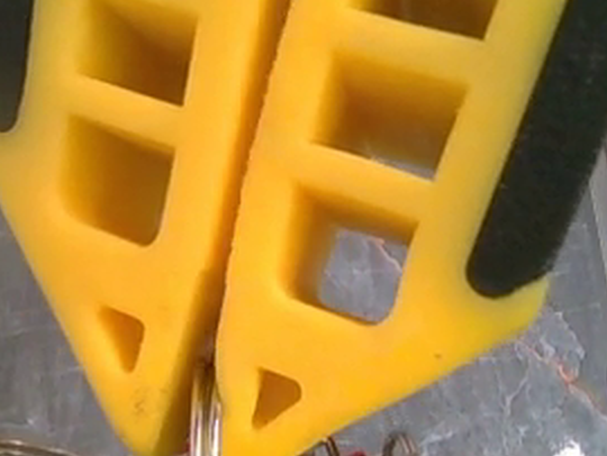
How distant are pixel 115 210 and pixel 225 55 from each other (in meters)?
0.021

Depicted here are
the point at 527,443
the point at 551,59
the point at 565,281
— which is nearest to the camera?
the point at 551,59

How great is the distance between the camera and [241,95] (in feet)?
0.237

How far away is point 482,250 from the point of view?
0.070 metres

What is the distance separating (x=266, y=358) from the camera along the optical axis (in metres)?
0.078

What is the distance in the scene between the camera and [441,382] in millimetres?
305

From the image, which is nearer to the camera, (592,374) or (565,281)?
(592,374)

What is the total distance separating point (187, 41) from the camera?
0.077 metres

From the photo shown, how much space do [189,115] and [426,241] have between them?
2.2cm

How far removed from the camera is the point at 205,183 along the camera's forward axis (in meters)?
0.074

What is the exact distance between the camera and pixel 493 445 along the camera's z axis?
0.962 feet

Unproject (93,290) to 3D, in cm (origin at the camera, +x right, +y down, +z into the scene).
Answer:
(-1.9, 0.6, 8.0)

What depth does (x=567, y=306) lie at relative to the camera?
1.072 feet

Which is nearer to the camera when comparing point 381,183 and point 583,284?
point 381,183

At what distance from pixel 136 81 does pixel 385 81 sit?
0.025 metres

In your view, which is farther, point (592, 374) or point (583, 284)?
point (583, 284)

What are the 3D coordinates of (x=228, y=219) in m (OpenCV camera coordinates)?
(-0.007, -0.001, 0.077)

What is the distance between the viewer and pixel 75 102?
76 mm

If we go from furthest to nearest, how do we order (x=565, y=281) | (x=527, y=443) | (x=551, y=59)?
(x=565, y=281) > (x=527, y=443) > (x=551, y=59)

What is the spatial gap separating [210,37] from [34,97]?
18 mm

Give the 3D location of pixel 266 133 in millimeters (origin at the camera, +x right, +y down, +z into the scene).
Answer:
(-3, -8, 73)
